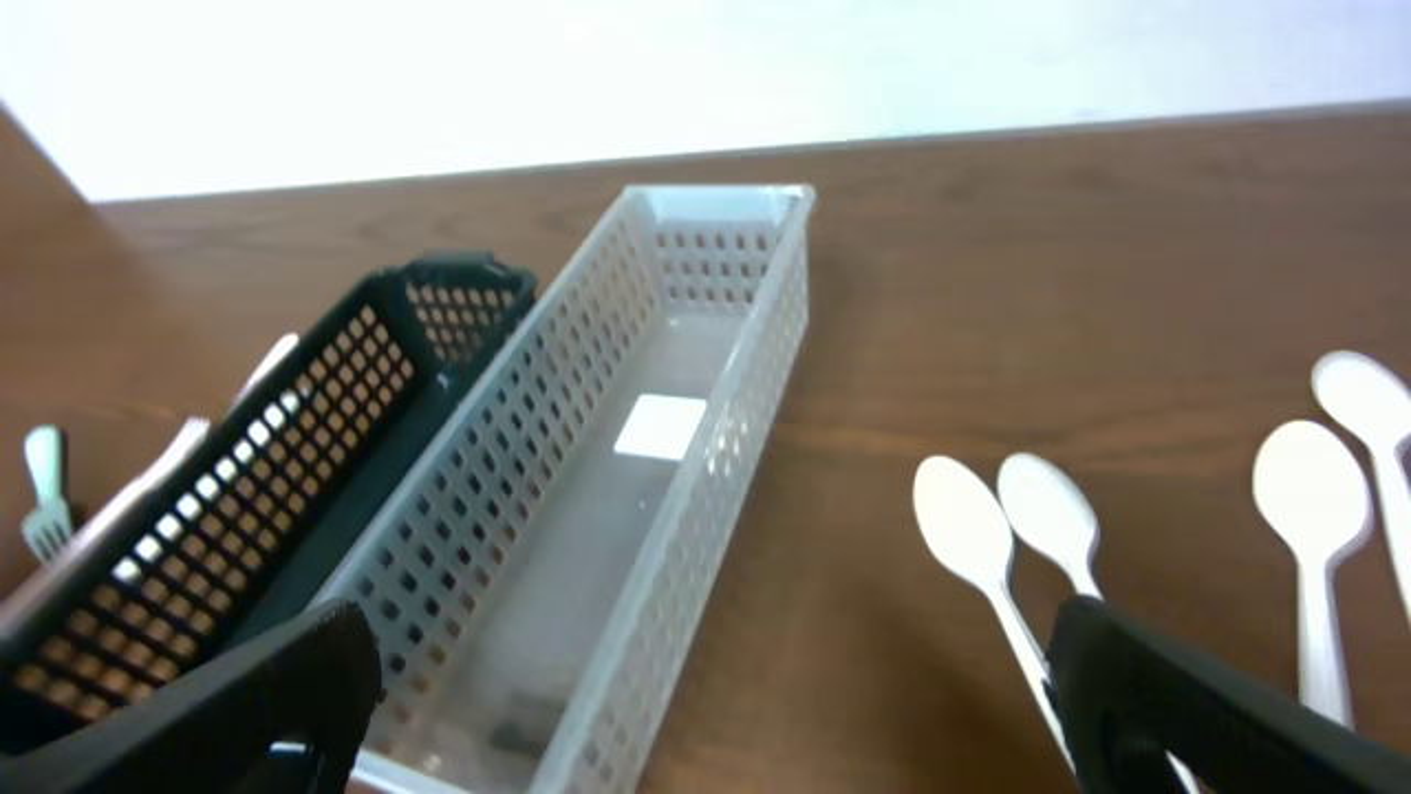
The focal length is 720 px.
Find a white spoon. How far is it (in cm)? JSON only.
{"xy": [1050, 514], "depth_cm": 32.8}
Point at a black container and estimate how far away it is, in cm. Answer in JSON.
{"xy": [208, 565], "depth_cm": 36.0}
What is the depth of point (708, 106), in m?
0.620
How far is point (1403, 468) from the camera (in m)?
0.308
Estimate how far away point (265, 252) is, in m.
0.697
